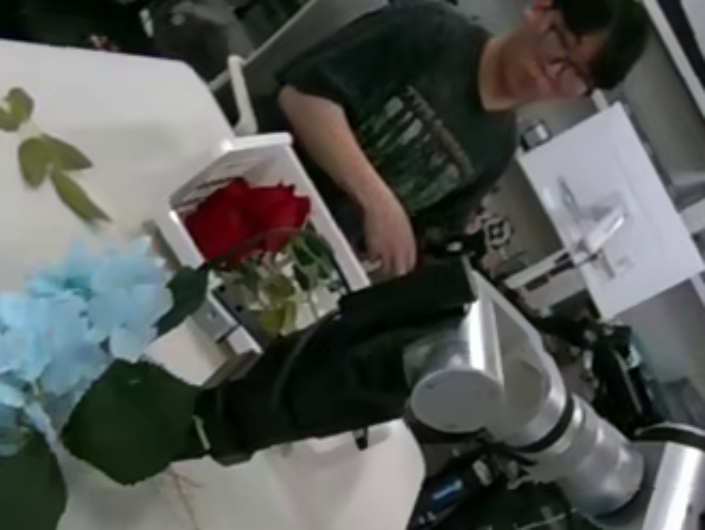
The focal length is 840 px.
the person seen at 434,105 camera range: 1.5 m
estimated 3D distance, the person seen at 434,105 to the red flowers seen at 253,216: 0.7 m
